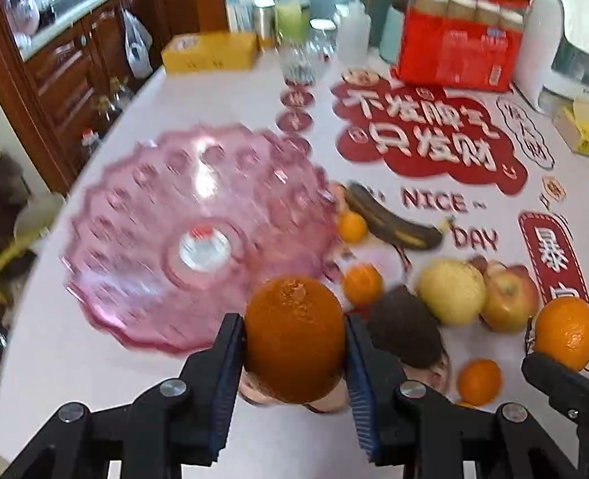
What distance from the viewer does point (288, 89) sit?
56.7 centimetres

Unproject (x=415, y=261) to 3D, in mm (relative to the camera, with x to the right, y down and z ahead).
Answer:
(134, 25, 368)

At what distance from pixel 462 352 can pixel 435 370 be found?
3.7 cm

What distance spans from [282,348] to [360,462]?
0.233m

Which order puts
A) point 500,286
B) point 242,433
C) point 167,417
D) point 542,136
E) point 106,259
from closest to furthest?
point 167,417 < point 242,433 < point 500,286 < point 106,259 < point 542,136

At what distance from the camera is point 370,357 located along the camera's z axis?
89mm

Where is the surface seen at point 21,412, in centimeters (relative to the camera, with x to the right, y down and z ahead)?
(-29.1, 18.6, 24.7)

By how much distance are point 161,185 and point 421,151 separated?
367 mm

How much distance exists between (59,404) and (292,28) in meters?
0.711

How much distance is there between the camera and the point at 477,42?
51.1 cm

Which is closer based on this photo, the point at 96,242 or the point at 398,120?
the point at 96,242

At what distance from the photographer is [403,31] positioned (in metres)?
0.530

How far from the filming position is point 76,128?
125.0cm

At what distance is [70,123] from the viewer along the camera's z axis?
120.8 cm

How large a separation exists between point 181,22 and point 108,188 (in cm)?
204.9

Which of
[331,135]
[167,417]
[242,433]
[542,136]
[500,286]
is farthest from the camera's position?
[542,136]

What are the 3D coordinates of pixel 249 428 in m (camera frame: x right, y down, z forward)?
(-0.038, 0.165, 0.267)

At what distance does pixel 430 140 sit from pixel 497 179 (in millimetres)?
121

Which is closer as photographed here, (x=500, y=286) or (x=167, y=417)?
(x=167, y=417)

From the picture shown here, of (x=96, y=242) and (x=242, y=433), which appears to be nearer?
(x=242, y=433)

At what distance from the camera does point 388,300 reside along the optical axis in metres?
0.291

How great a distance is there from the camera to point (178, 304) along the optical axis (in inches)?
12.47

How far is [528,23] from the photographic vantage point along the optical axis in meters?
0.508
